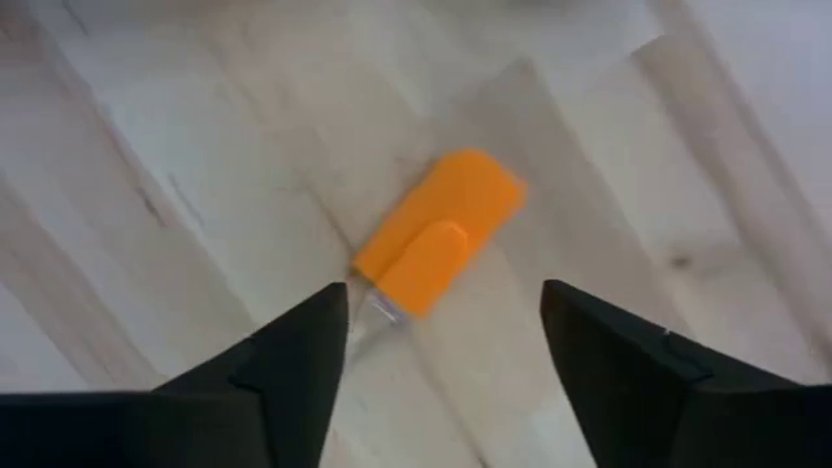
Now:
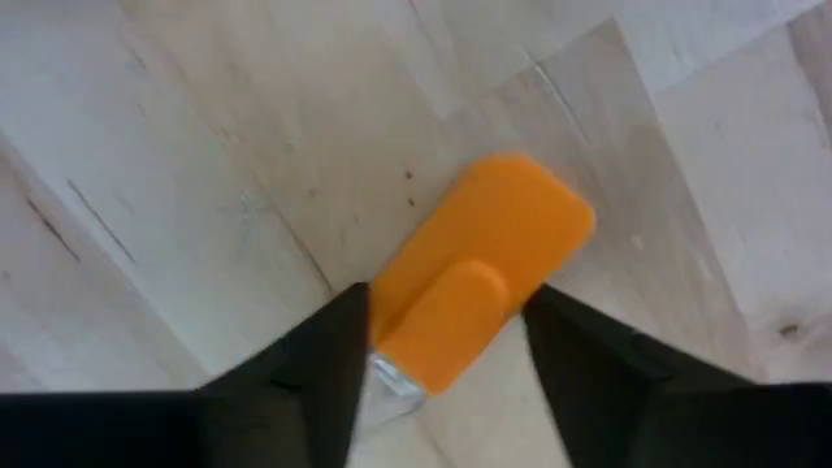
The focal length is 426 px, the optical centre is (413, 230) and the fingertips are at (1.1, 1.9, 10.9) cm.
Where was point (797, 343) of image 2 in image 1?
[689, 273]
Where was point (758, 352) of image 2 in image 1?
[662, 279]
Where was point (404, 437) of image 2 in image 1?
[399, 348]
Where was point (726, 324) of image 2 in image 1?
[632, 259]
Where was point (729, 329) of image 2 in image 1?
[636, 262]
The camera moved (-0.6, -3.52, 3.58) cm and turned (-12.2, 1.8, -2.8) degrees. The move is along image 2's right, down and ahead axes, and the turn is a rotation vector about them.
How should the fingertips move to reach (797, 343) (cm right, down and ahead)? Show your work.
In image 1: (689, 273)
Lens distortion: small
With the camera's turn undone = (689, 273) rotated by (12.2, -1.8, 2.8) degrees = (670, 195)
Parallax in y = 195 - 343 = -148 px
Pixels from centre = 195 - 230 = -35 px
Depth = (focal length * move down - pixels from centre * move ahead) / parallax = (426 * (-3.52) - (-35) * 3.58) / (-148) = (-1499.52 - (-125.3)) / (-148) = -1374.22 / (-148) = 9.3 cm
Right of the camera = (x - centre x) * depth / focal length = (797 - 413) * 9.3 / 426 = 8.4 cm
Down from the camera = (y - centre y) * depth / focal length = (343 - 230) * 9.3 / 426 = 2.5 cm
Offset = (right, down, depth) - fingertips = (8.4, 2.5, 9.3) - (1.1, 1.9, 10.9) = (7.3, 0.6, -1.6) cm
Between the fingers? no
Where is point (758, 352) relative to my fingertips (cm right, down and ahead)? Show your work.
In image 1: (662, 279)
Lens distortion: small
With the camera's turn undone = (662, 279) rotated by (12.2, -1.8, 2.8) degrees = (643, 199)
Parallax in y = 199 - 352 = -153 px
Pixels from centre = 199 - 230 = -31 px
Depth = (focal length * move down - pixels from centre * move ahead) / parallax = (426 * (-3.52) - (-31) * 3.58) / (-153) = (-1499.52 - (-110.98)) / (-153) = -1388.54 / (-153) = 9.1 cm
Right of the camera ≈ 7.5 cm
Down from the camera ≈ 2.7 cm
Offset = (right, down, depth) - fingertips = (7.5, 2.7, 9.1) - (1.1, 1.9, 10.9) = (6.4, 0.8, -1.8) cm
Between the fingers? no
